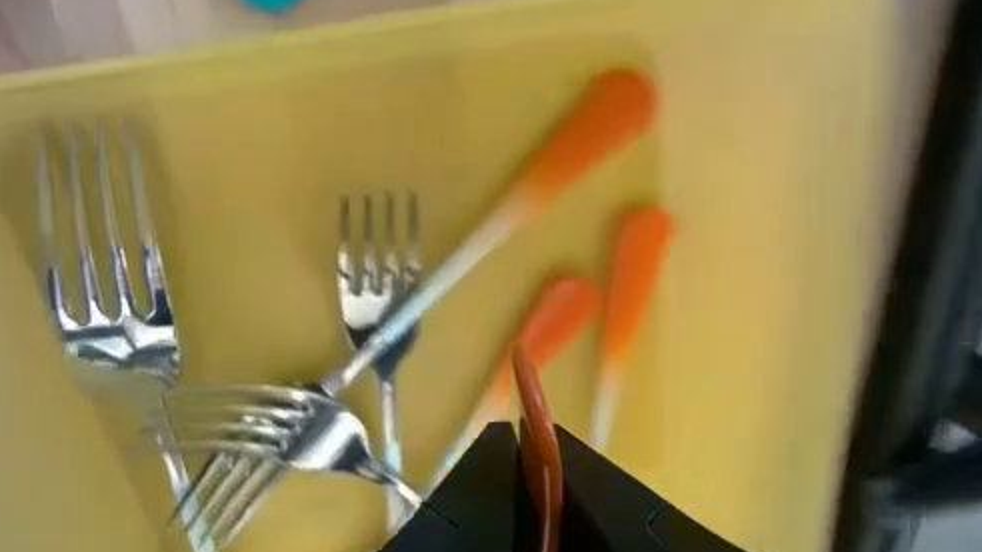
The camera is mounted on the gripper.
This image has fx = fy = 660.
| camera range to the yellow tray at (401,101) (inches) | 6 |
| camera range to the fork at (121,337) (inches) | 6 |
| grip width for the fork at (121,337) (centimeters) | 3 |
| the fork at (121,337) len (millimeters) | 63 |
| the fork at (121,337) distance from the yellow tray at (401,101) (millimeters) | 89 |
